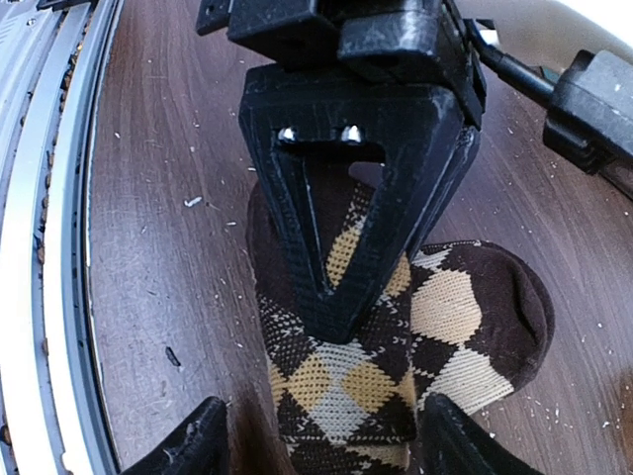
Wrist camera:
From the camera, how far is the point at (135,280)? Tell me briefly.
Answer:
Looks like 12.5 centimetres.
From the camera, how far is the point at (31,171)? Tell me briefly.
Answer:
Looks like 13.3 centimetres.
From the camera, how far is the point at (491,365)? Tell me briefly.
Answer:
Looks like 12.5 centimetres.
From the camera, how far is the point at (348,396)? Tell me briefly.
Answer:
Looks like 8.8 centimetres.
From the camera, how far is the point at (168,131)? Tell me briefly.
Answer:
Looks like 16.2 centimetres.
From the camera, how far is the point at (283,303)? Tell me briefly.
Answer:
Looks like 11.1 centimetres.
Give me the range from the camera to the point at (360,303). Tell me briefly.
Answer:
Somewhere near 9.4 centimetres.
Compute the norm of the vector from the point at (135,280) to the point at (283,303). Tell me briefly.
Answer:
~6.7 centimetres
